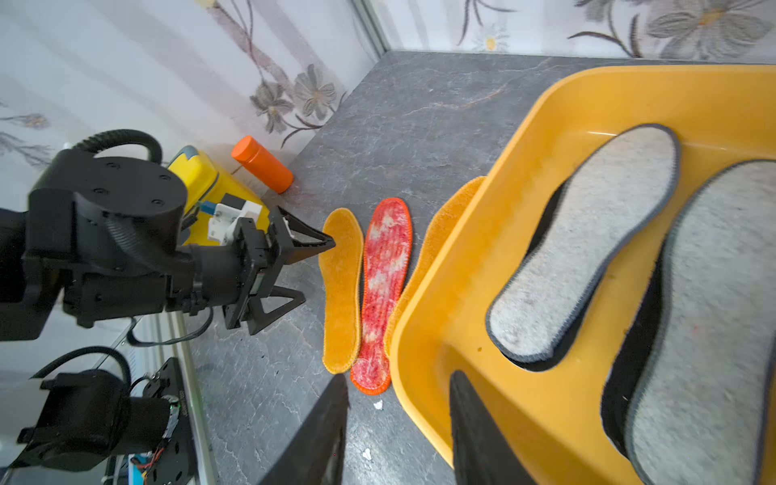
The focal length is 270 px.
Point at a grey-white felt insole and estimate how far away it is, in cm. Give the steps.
Location: (621, 186)
Edge pixels: (500, 348), (665, 127)
Size in the image = √((665 - 500)² + (348 - 127)²) = 276 px
Actual size ≈ 25.6 cm
Distance = focal length × actual size / size in the image = 270 × 25.6 / 276 = 25.0 cm
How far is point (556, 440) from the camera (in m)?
0.21
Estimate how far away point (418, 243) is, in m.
0.37
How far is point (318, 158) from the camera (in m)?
0.59
